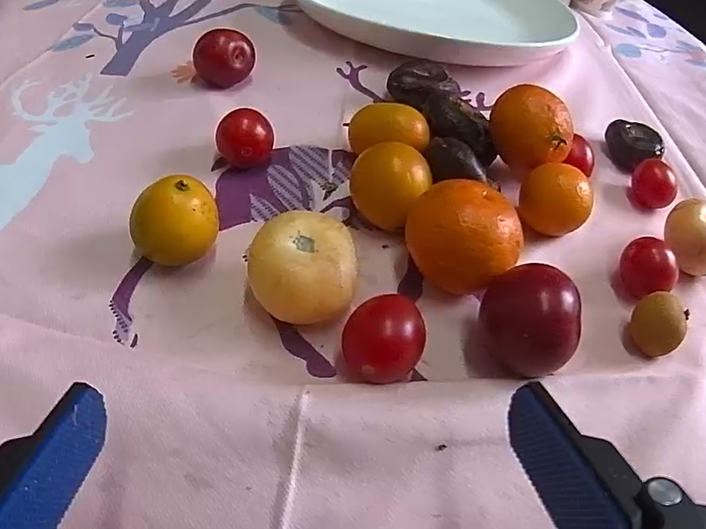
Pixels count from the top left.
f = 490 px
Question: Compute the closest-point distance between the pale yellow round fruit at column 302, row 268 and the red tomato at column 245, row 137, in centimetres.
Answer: 6

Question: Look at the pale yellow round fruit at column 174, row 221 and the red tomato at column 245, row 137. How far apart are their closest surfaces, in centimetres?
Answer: 5

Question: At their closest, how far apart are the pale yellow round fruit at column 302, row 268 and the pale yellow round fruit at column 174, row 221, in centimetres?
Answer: 2

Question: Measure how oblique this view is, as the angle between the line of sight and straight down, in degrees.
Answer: 40

